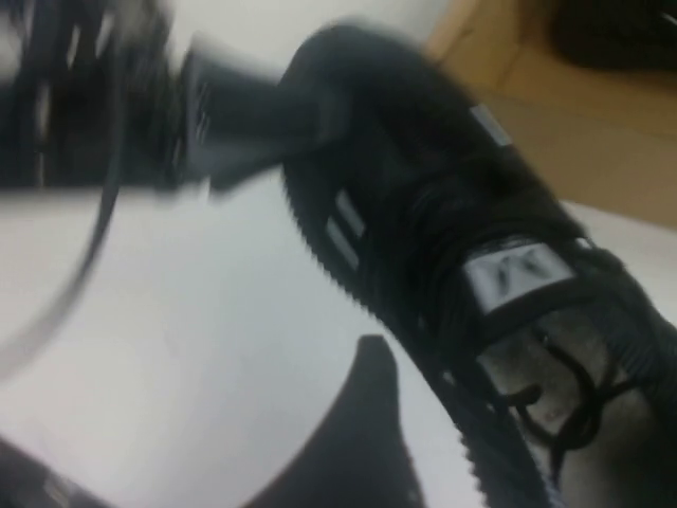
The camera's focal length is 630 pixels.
Work out how far the spot at <322, 387> is from the camera's viewpoint.
Looks like 49.9 centimetres.
What's the depth of the spot at <131, 451> in this frame?
Roughly 53.2 centimetres.
Guess how far the spot at <236, 467> is from the lens.
The camera is 49.6 centimetres from the spot at <236, 467>.
Depth check: which is nearer the camera, the spot at <164, 223> or the spot at <641, 56>?
I'd say the spot at <641, 56>.
what depth is the spot at <574, 95> at
The depth is 50.8 centimetres.
